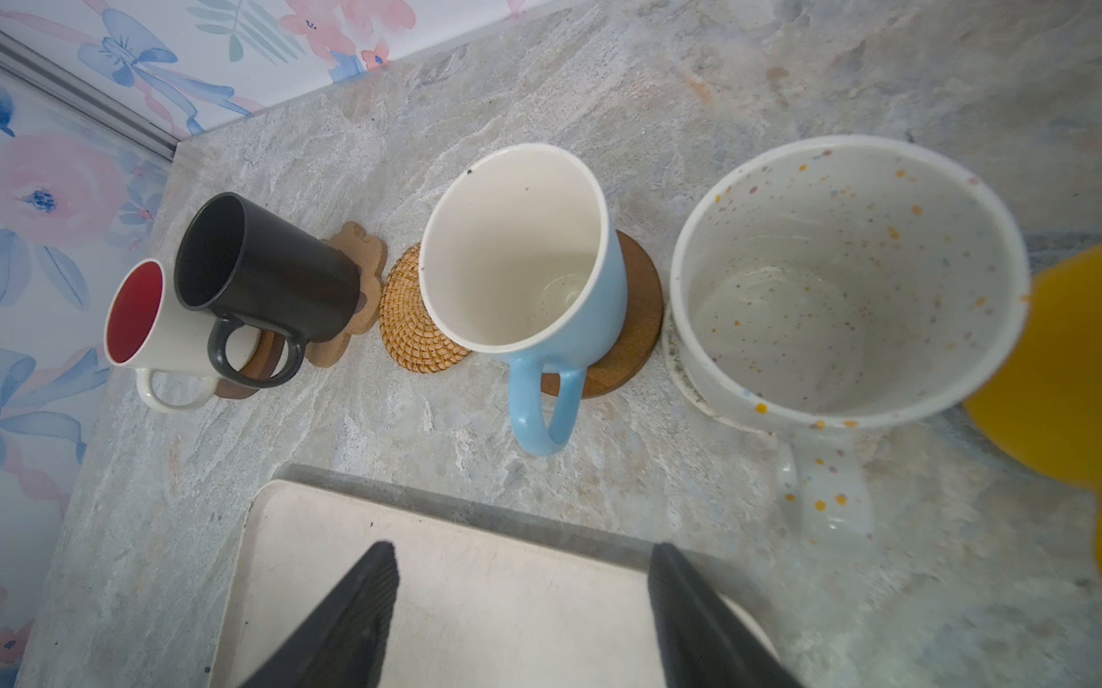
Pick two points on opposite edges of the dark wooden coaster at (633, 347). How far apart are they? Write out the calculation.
Actual span ≈ 8.1 cm
Edges: (615, 388), (645, 252)
Apparent span = √((645 − 615)² + (388 − 252)²) = 139 px
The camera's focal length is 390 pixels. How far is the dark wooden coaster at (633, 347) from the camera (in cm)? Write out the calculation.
Distance from the camera = focal length × actual span / apparent span = 390 × 8.1 / 139 = 22.7 cm
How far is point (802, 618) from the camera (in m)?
0.181
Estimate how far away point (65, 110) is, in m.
0.513
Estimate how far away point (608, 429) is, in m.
0.235
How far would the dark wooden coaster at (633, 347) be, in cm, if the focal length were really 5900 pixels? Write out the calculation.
Distance from the camera = focal length × actual span / apparent span = 5900 × 8.1 / 139 = 343.8 cm
